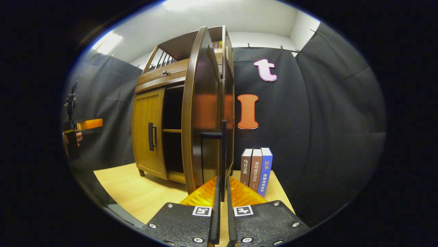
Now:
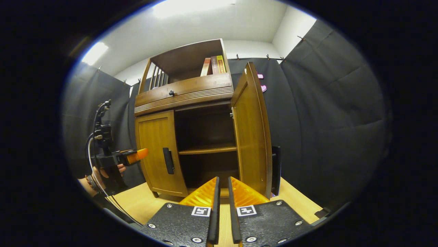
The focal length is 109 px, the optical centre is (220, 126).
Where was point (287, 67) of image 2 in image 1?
[302, 60]
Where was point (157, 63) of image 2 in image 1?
[165, 49]
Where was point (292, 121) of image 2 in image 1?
[301, 117]
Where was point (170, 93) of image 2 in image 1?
[164, 72]
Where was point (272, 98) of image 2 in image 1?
[282, 90]
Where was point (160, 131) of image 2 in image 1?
[151, 107]
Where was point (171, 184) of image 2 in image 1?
[153, 162]
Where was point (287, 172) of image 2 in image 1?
[287, 175]
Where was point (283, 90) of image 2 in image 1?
[295, 82]
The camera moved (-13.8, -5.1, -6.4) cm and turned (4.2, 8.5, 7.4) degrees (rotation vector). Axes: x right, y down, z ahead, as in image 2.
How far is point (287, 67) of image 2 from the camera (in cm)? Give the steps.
Match in image 1: (302, 60)
Lens distortion: too large to triangulate
Depth by eye ≈ 89.3 cm
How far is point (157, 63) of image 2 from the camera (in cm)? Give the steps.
Match in image 1: (165, 49)
Lens distortion: too large to triangulate
Depth by eye ≈ 69.1 cm
